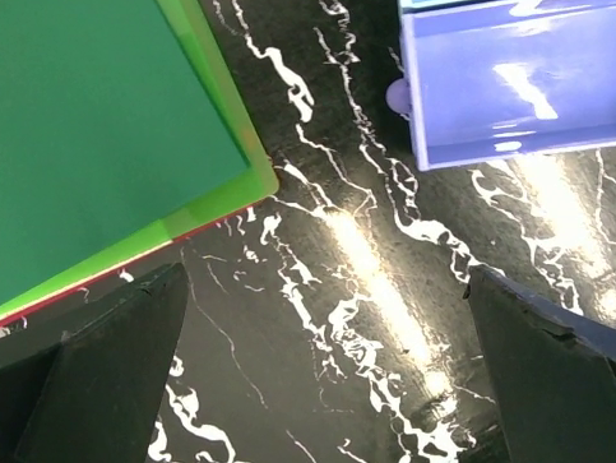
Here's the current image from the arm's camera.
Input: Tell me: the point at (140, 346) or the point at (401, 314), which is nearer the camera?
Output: the point at (140, 346)
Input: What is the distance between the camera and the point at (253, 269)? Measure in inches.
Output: 13.7 inches
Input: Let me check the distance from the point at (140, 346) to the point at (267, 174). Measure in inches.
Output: 8.7 inches
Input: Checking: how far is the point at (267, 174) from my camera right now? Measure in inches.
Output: 13.0 inches
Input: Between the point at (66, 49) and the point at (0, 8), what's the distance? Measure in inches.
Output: 1.8 inches
